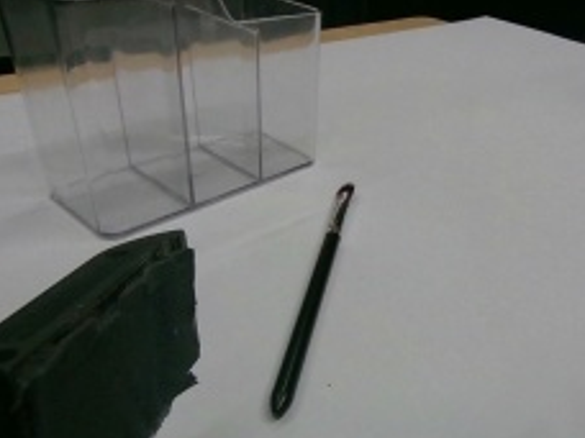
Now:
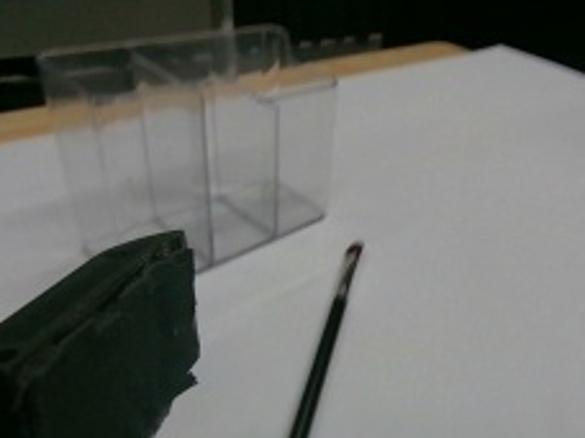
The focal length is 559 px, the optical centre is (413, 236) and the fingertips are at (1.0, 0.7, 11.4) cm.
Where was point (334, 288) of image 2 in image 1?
[325, 225]
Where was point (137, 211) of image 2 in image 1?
[110, 160]
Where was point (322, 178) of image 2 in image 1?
[308, 128]
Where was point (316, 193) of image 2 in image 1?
[303, 142]
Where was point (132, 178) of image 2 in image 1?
[105, 129]
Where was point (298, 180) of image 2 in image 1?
[283, 130]
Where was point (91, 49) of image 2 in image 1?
out of view
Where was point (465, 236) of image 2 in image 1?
[461, 179]
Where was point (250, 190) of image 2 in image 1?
[232, 140]
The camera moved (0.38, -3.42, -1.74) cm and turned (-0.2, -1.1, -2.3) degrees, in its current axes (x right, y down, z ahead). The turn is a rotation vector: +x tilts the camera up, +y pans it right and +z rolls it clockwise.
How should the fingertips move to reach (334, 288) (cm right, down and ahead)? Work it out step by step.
Match in image 1: (325, 225)
Lens distortion: small
With the camera's turn undone = (325, 225) rotated by (0.2, 1.1, 2.3) degrees = (337, 220)
Disparity in y = 220 − 288 = -68 px
Pixels from centre = 220 − 236 = -16 px
Depth = (focal length × move down − pixels from centre × move ahead) / disparity = (559 × (-3.42) − (-16) × (-1.74)) / (-68) = (-1911.78 − 27.84) / (-68) = -1939.62 / (-68) = 28.5 cm
Right of the camera = (x − centre x) × depth / focal length = (334 − 413) × 28.5 / 559 = -4.0 cm
Down from the camera = (y − centre y) × depth / focal length = (288 − 236) × 28.5 / 559 = 2.7 cm
From the fingertips = (right, down, depth) − fingertips = (-4.0, 2.7, 28.5) − (1.0, 0.7, 11.4) = (-5.0, 2.0, 17.1) cm
Between the fingers? no
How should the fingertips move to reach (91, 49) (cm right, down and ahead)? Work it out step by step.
Match in image 1: out of view, so can't triangulate
Estimated depth ≈ 25.0 cm
Right of the camera ≈ -14.6 cm
Down from the camera ≈ -8.4 cm
From the fingertips = (right, down, depth) − fingertips = (-14.6, -8.4, 25.0) − (1.0, 0.7, 11.4) = (-15.6, -9.1, 13.6) cm
Between the fingers? no
